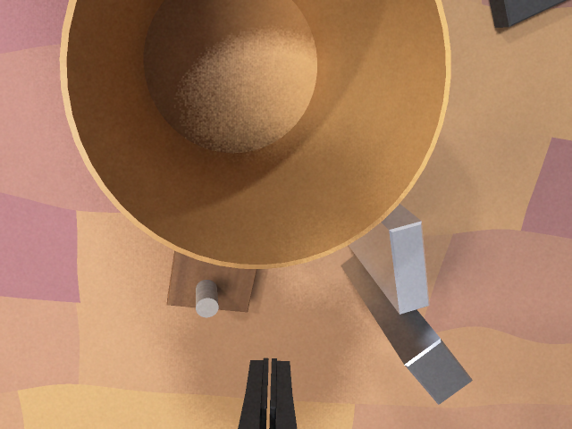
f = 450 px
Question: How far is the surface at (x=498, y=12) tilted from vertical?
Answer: Roughly 0°.

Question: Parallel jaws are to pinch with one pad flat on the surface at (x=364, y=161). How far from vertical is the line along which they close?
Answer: Roughly 89°.

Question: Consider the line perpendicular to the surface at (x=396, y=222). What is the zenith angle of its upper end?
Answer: Roughly 89°.

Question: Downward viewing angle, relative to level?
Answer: Roughly 67°.

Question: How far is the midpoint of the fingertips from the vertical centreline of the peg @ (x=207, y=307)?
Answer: Roughly 32 mm.

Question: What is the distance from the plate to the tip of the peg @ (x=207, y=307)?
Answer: Roughly 17 mm.

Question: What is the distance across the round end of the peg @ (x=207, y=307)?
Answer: Roughly 10 mm.

